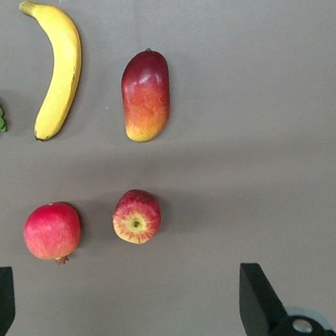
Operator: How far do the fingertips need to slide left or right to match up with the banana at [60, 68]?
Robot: 11.3cm to the left
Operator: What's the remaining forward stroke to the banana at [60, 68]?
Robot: approximately 35.4cm
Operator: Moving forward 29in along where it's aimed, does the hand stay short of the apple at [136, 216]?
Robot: no
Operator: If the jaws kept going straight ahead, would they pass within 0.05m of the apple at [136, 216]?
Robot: no
